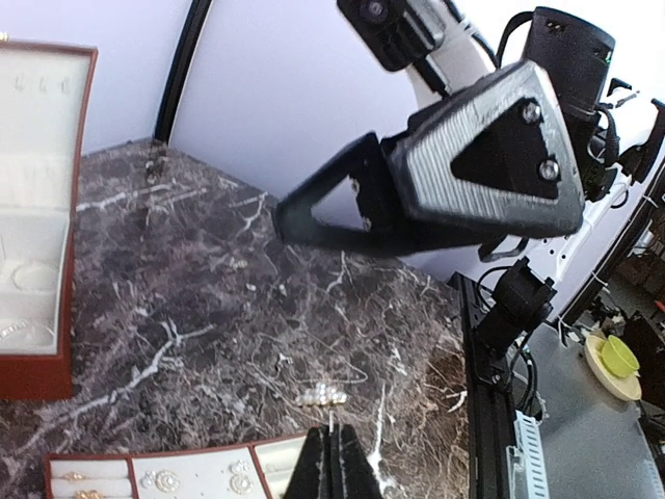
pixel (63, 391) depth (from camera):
21 cm.
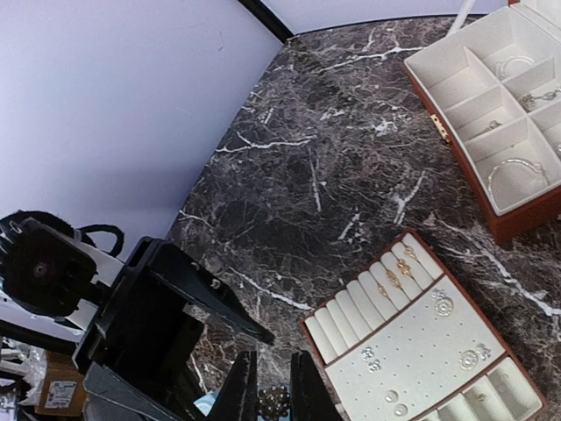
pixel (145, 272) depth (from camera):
16 cm.
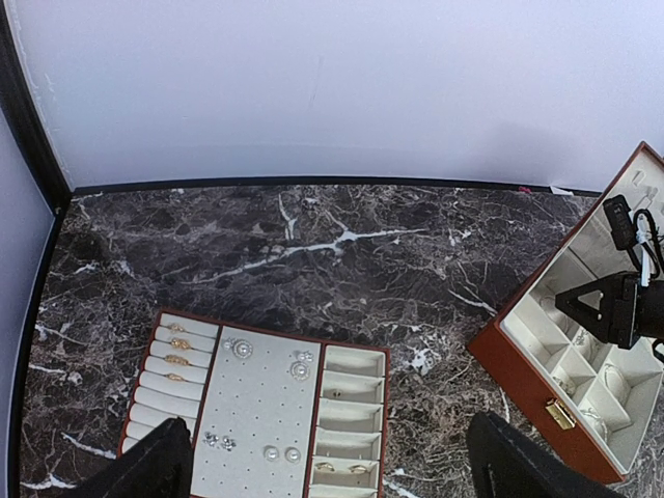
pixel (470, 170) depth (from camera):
52 cm.
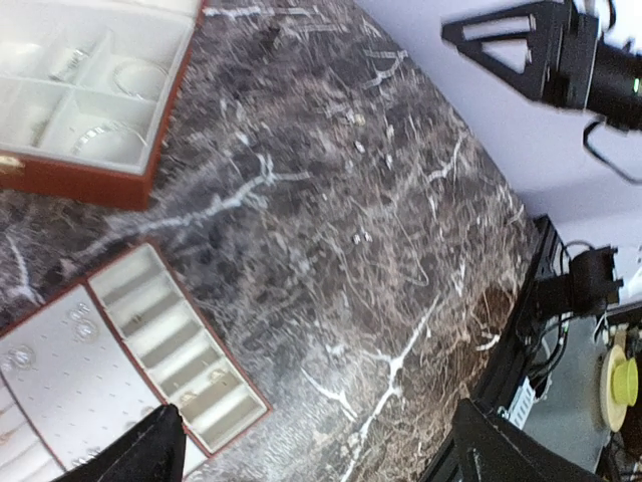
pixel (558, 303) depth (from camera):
41 cm.
